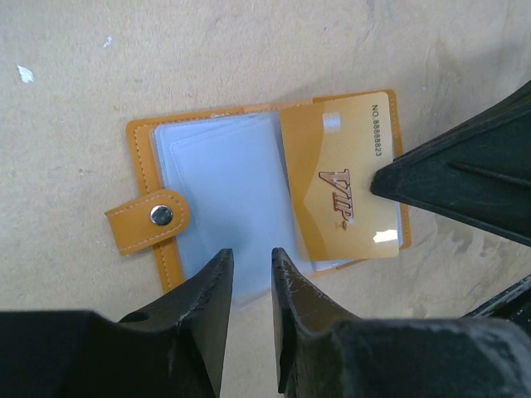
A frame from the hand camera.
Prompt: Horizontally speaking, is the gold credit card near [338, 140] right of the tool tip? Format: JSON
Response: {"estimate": true}

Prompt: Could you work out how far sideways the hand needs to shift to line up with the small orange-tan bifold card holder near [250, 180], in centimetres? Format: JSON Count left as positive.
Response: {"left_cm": 0.2}

